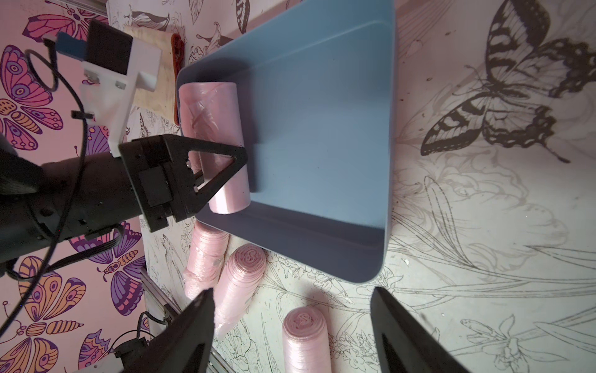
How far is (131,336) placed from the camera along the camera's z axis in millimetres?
708

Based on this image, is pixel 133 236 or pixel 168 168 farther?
pixel 133 236

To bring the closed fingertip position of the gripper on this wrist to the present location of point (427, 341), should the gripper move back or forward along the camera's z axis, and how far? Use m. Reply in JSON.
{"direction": "back", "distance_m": 0.030}

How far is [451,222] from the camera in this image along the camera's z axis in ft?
0.474

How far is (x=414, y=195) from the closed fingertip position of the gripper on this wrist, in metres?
0.116

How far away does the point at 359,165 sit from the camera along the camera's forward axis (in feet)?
0.581

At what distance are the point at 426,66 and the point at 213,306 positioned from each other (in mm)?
183

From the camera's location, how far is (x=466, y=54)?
0.127 metres

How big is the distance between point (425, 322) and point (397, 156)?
12.4 cm

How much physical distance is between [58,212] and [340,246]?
217 mm

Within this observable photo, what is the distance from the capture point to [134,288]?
69.9cm

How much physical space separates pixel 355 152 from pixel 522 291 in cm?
13.2

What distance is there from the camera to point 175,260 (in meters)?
0.492

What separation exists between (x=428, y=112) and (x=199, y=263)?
0.318 metres

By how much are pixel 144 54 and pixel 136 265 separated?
2.423 feet

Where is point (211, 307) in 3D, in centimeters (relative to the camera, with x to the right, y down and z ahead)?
(-3.6, 5.2, 9.3)

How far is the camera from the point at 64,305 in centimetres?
57.5

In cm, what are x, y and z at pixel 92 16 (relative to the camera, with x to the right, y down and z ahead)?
(-53.8, -41.5, 55.8)

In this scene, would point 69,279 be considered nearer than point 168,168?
No

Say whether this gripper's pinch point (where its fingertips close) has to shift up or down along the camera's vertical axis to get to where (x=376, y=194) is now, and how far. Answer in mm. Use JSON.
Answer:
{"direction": "up", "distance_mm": 42}

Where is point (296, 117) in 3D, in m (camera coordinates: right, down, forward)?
(0.003, -0.061, 0.209)

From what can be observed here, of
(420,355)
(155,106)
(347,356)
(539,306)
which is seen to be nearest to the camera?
(420,355)

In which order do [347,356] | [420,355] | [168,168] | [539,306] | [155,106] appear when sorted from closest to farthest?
[420,355] → [539,306] → [168,168] → [347,356] → [155,106]

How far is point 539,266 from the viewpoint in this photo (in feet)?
0.398

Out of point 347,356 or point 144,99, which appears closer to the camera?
point 347,356

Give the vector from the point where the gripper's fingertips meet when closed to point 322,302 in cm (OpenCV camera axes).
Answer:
(3.1, 7.2, 13.4)

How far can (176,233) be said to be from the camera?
461mm
